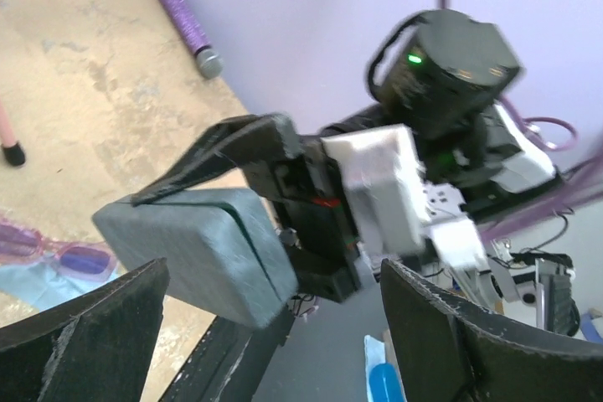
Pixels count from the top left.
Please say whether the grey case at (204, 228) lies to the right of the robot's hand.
no

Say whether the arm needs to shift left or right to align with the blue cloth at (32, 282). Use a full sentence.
Relative to the end effector, the blue cloth at (32, 282) falls on the left.

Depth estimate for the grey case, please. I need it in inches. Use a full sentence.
The grey case has a depth from the camera of 6.3 inches.

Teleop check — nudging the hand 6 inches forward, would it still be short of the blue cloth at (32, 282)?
no

